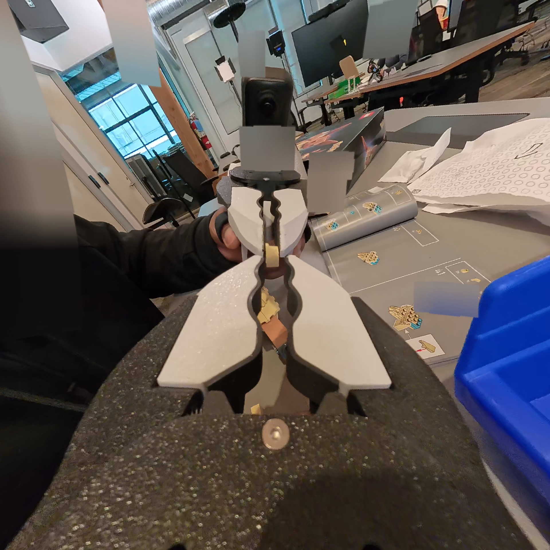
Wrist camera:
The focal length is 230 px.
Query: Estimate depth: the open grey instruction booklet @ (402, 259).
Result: around 257mm
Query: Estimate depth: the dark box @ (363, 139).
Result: around 467mm
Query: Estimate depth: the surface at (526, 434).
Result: around 93mm
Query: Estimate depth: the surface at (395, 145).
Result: around 532mm
